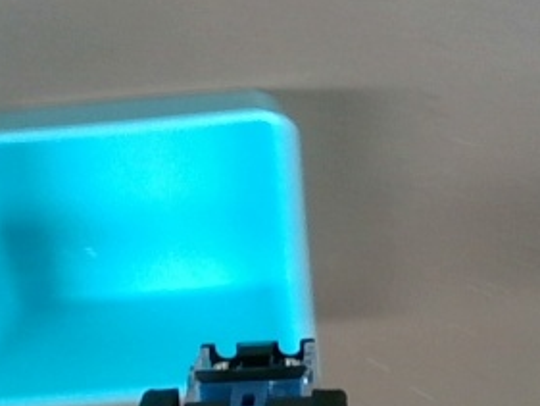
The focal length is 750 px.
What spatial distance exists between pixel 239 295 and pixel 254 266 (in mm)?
15

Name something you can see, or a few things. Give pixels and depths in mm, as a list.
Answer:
- bin (56, 258): 345 mm

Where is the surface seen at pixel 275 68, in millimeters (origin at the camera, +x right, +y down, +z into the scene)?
(3, -57, 314)

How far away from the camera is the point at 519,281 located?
0.348 m

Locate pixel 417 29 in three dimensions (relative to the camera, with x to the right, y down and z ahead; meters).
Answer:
(0.062, -0.073, 0.307)

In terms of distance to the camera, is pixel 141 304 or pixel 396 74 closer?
pixel 396 74

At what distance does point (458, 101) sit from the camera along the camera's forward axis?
12.51 inches

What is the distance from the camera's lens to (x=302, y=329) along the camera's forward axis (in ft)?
1.073

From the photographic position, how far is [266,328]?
328 mm

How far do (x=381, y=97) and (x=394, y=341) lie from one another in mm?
120

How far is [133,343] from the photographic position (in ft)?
1.048

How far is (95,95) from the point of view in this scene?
319 millimetres

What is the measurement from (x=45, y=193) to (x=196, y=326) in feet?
0.293

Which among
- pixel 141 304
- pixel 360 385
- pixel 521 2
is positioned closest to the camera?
pixel 521 2

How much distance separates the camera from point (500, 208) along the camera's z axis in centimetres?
33.5

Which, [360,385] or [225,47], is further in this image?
[360,385]

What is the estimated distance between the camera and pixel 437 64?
312 millimetres

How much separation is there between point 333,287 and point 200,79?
0.114 metres
